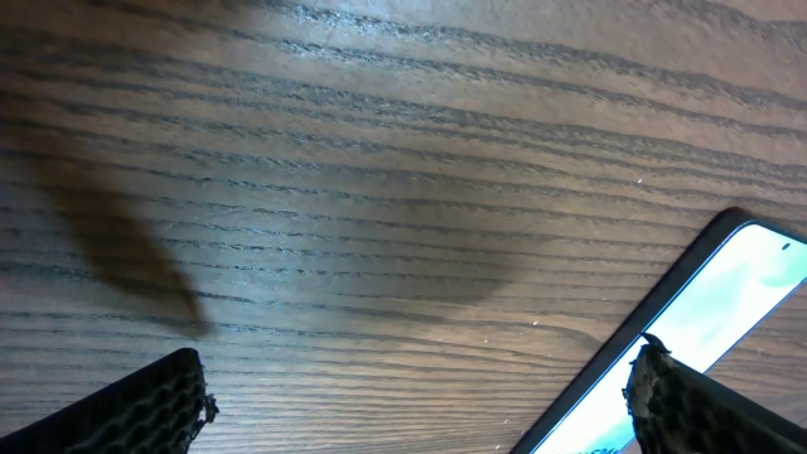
Should the jaws be shifted right to match up with the phone at pixel x=738, y=271? (Y/N)
=> Y
how much further forward from the fingertips to the phone at pixel x=738, y=271
(Unit: millimetres) Digits only.
=> 62
